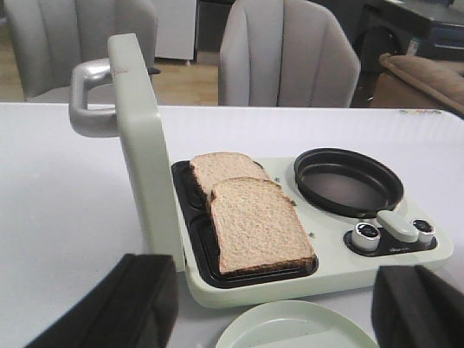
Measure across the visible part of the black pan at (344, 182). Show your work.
True span ≈ 15.8 cm
Opposite edges: (295, 168), (401, 199)
Span in the image = √((401 − 295)² + (199 − 168)²) = 110 px
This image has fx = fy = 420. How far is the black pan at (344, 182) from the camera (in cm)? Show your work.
Depth = focal length × true span / span in the image = 420 × 15.8 / 110 = 60.3 cm
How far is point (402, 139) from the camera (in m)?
0.968
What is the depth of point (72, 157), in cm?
68.5
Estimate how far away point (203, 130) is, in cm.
83.8
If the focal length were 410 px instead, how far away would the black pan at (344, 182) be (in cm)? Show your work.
Depth = focal length × true span / span in the image = 410 × 15.8 / 110 = 58.9 cm
